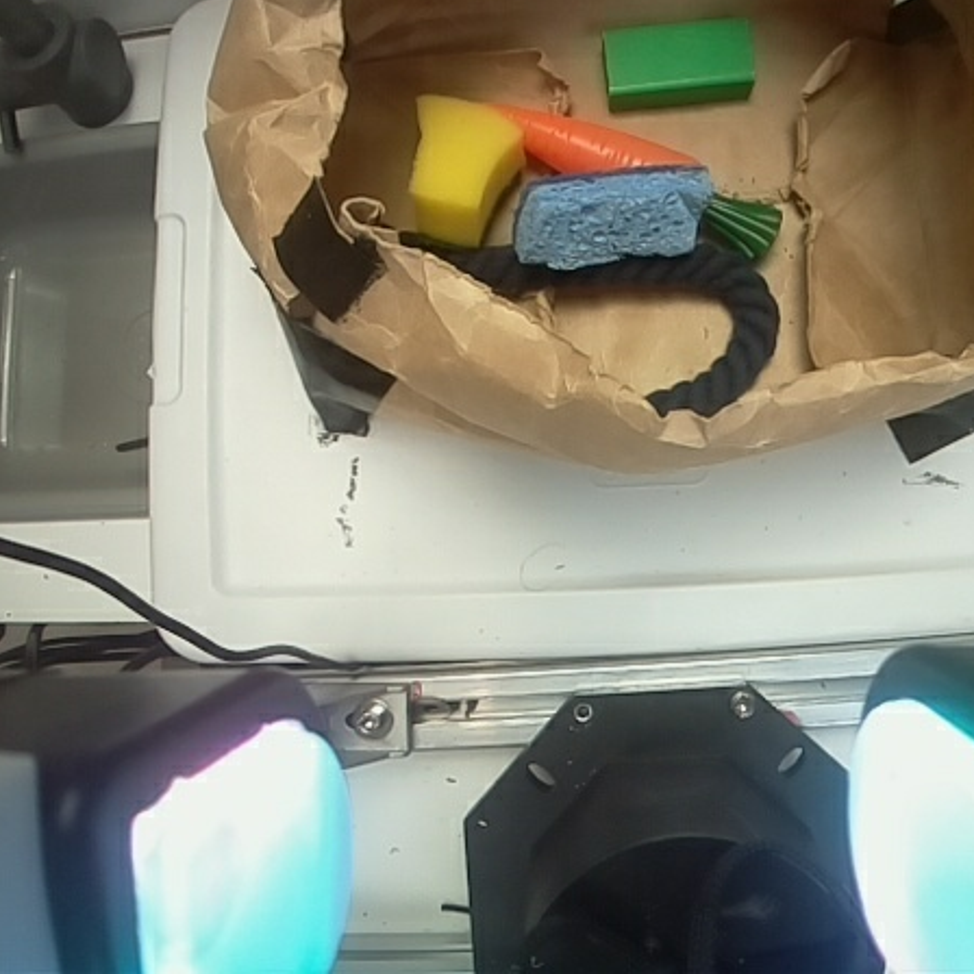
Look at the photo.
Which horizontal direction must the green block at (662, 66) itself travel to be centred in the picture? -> left
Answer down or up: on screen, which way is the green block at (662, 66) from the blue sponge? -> up
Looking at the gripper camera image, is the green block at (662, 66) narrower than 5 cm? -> yes
